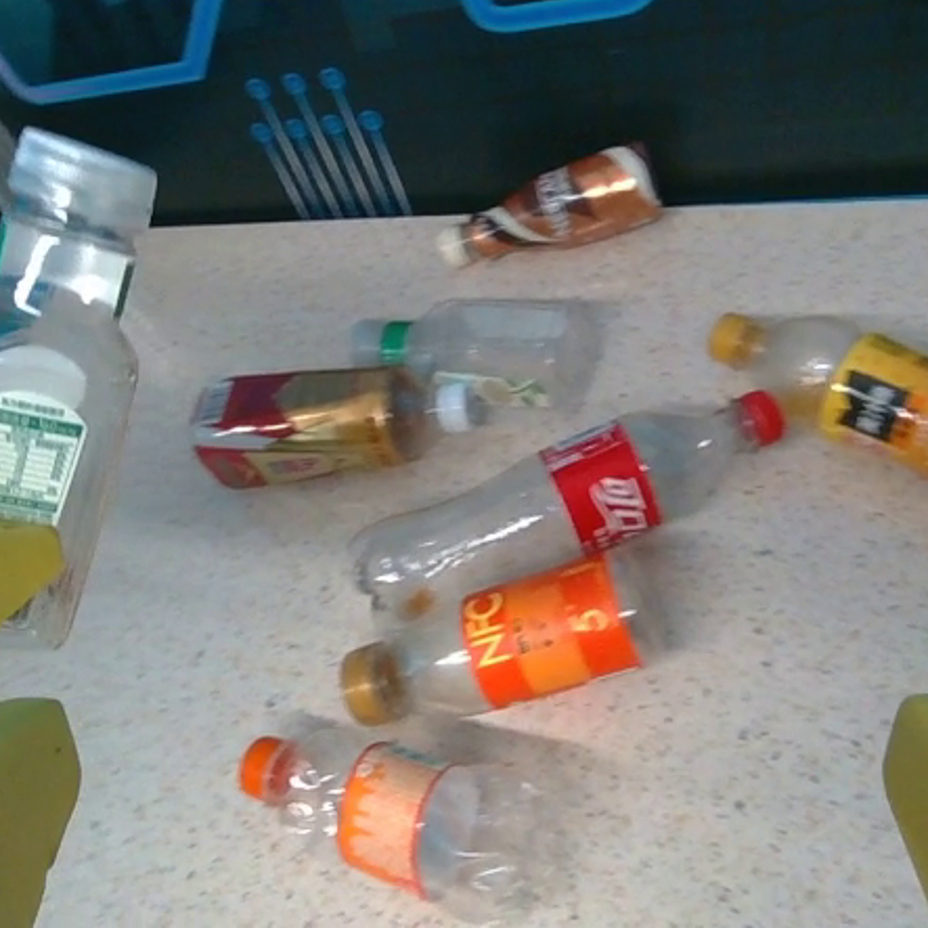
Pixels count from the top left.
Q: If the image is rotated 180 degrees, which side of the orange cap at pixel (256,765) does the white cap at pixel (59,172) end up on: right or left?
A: right
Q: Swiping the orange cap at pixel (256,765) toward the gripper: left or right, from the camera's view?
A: right
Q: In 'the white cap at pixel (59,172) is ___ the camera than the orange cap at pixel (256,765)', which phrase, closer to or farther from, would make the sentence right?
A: closer to
